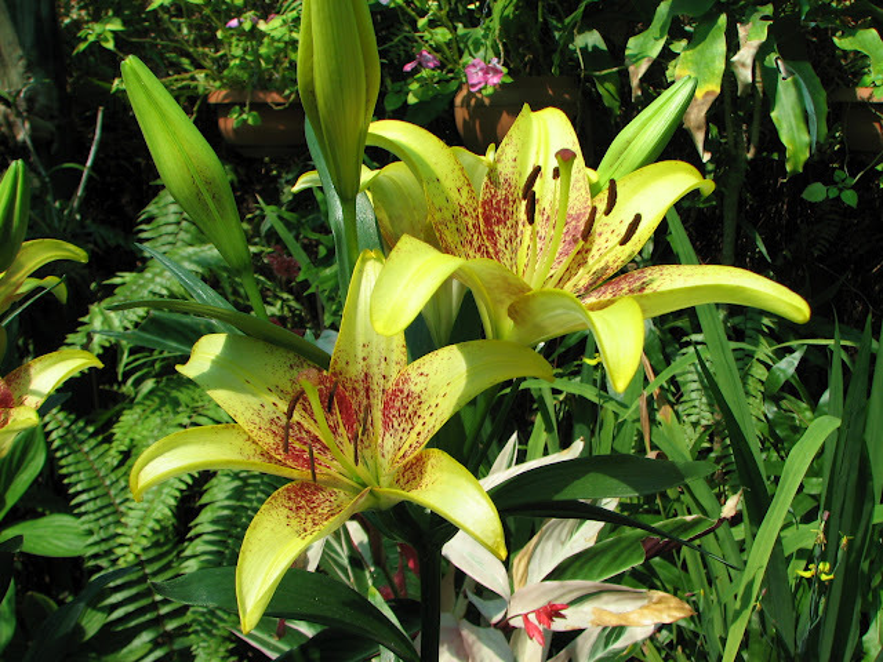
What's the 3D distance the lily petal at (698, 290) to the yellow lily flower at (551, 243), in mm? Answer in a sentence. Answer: The straight-line distance between the lily petal at (698, 290) and the yellow lily flower at (551, 243) is 88 millimetres.
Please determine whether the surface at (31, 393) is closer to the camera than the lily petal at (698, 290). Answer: no
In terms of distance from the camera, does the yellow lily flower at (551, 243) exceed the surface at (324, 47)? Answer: yes
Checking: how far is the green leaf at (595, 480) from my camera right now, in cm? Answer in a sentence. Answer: The range from the camera to the green leaf at (595, 480) is 45.5 centimetres.
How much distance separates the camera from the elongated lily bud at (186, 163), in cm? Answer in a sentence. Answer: In camera coordinates, the elongated lily bud at (186, 163) has a depth of 43.2 centimetres.
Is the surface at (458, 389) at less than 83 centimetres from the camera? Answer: yes
